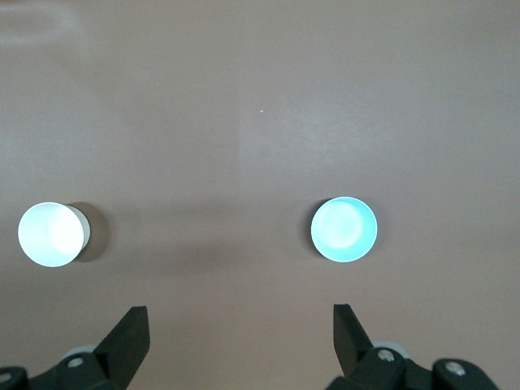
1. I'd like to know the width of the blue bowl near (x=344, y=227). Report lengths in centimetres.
11.9
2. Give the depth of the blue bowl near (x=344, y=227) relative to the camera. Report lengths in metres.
0.599
